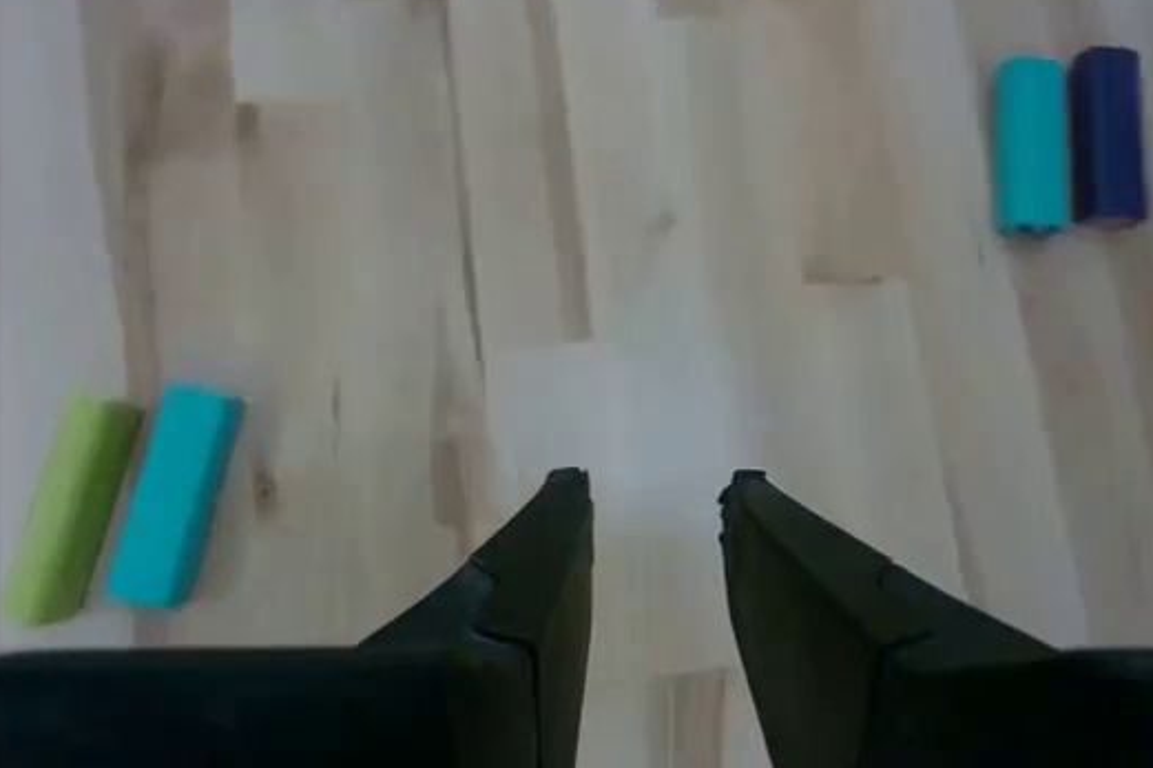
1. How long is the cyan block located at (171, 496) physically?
0.075 m
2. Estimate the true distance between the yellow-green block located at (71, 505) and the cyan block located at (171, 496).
0.032 m
